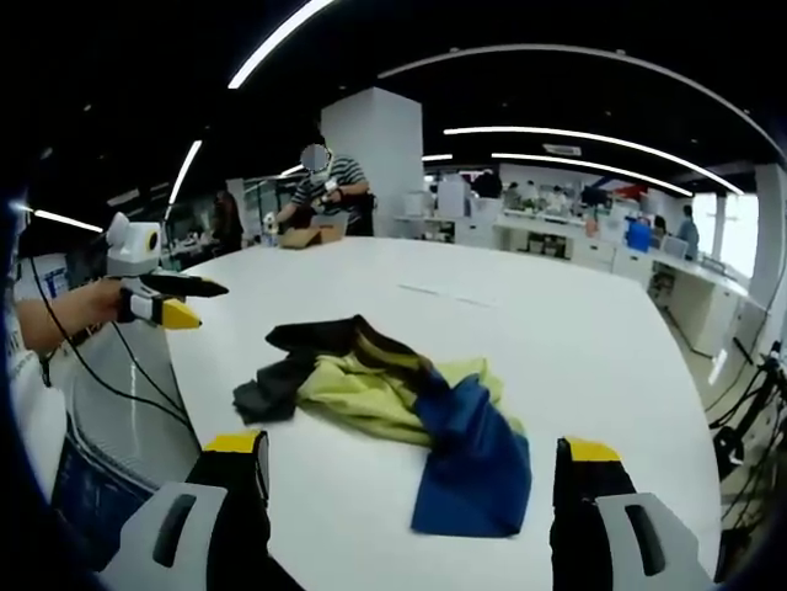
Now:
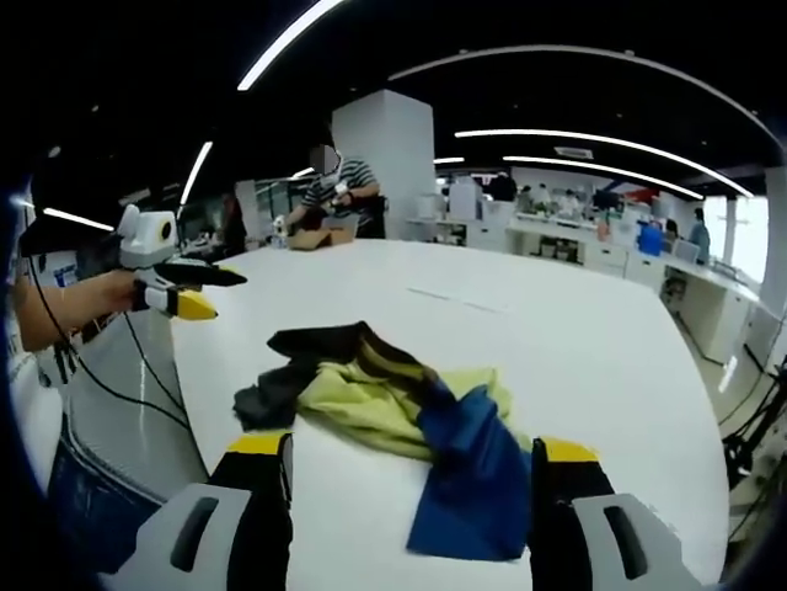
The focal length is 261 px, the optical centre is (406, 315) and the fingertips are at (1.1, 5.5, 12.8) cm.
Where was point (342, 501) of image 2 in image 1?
[345, 487]
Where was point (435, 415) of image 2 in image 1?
[431, 402]
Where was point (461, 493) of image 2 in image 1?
[459, 473]
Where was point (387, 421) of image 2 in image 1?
[386, 409]
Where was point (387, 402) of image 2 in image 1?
[384, 391]
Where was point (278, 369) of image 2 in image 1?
[277, 364]
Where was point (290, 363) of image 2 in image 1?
[289, 357]
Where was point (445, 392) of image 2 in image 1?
[440, 380]
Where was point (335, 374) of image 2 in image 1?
[333, 367]
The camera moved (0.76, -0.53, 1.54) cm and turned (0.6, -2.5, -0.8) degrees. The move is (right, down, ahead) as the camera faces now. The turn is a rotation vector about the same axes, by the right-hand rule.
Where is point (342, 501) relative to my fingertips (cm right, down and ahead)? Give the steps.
In image 1: (345, 487)
Lens distortion: too large to triangulate
Depth by eye: about 18.5 cm
Right of the camera: about -5.7 cm
Down from the camera: about 16.7 cm
From the fingertips = (right, down, depth) - fingertips = (-5.7, 16.7, 18.5) - (1.1, 5.5, 12.8) = (-6.8, 11.2, 5.7) cm
Between the fingers? no
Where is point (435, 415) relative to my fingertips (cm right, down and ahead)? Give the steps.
In image 1: (431, 402)
Lens distortion: small
Without the rotation = (431, 402) rotated by (-0.6, 2.5, 0.8) degrees = (441, 406)
Disparity in y = 406 - 415 = -9 px, too small to triangulate
Depth by eye: about 25.1 cm
Right of the camera: about 2.9 cm
Down from the camera: about 10.2 cm
From the fingertips = (right, down, depth) - fingertips = (2.9, 10.2, 25.1) - (1.1, 5.5, 12.8) = (1.8, 4.7, 12.3) cm
Between the fingers? no
